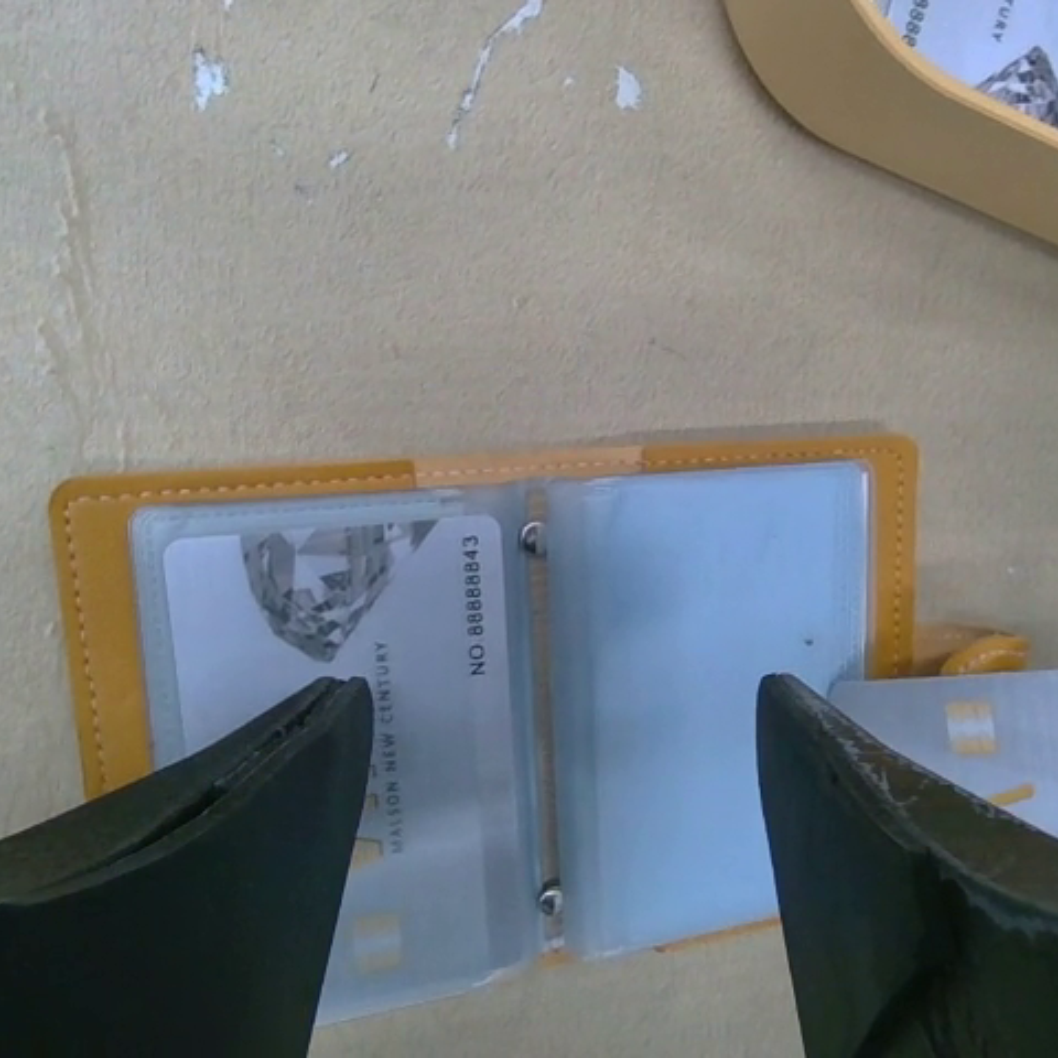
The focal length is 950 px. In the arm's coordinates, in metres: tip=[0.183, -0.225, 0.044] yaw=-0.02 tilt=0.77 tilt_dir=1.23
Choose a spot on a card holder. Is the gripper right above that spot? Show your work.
Card holder: at (565, 596)
Where the gripper would land: (528, 665)
Offset right in the picture ≈ 0.007 m
Offset up in the picture ≈ 0.012 m
Picture right, in the arm's axes = (cos(yaw), sin(yaw)) = (cos(-0.02), sin(-0.02)) = (1.000, -0.020)
Picture up, in the arm's axes = (-sin(yaw), cos(yaw)) = (0.020, 1.000)
Move = offset right × picture right + offset up × picture up = 0.007 × (1.000, -0.020) + 0.012 × (0.020, 1.000) = (0.007, 0.012) m
New position = tip + move = (0.183, -0.225) + (0.007, 0.012) = (0.190, -0.213) m
Length of the move = √(0.007² + 0.012²) = 0.014 m
Lined up (within 0.02 m)? 0.014 < 0.02, so yes
